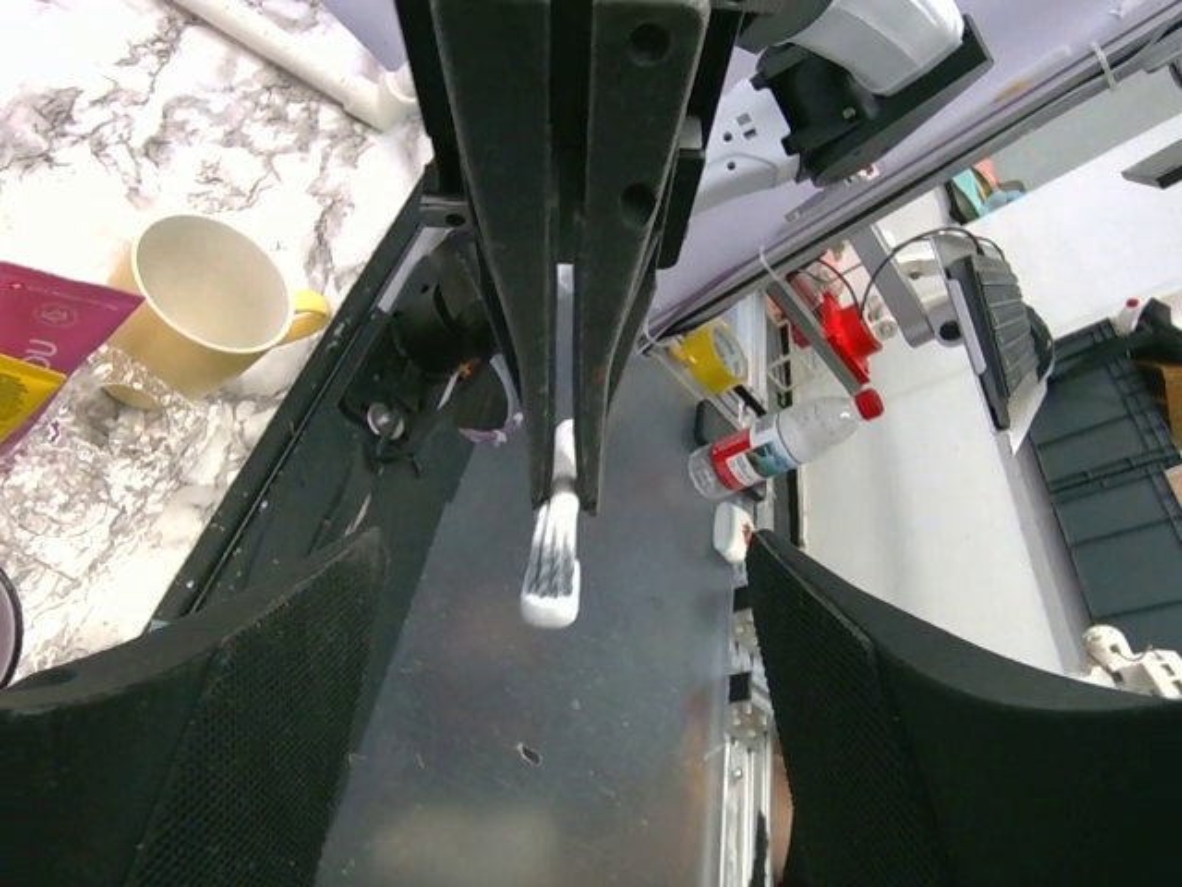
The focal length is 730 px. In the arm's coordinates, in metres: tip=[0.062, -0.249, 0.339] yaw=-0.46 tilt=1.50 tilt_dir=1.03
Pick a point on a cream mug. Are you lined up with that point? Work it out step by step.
Cream mug: pixel (218, 305)
Going straight down, the gripper lands at: (535, 557)
Gap right in the picture ≈ -0.025 m
Gap up in the picture ≈ 0.235 m
Picture right, in the arm's axes = (cos(yaw), sin(yaw)) = (cos(-0.46), sin(-0.46)) = (0.896, -0.444)
Picture up, in the arm's axes = (-sin(yaw), cos(yaw)) = (0.444, 0.896)
Move = gap right × picture right + gap up × picture up = -0.025 × (0.896, -0.444) + 0.235 × (0.444, 0.896) = (0.082, 0.222) m
New position = tip + move = (0.062, -0.249) + (0.082, 0.222) = (0.144, -0.027) m
Length of the move = √(0.082² + 0.222²) = 0.237 m
Lined up (within 0.02 m)? 0.237 ≥ 0.02, so no
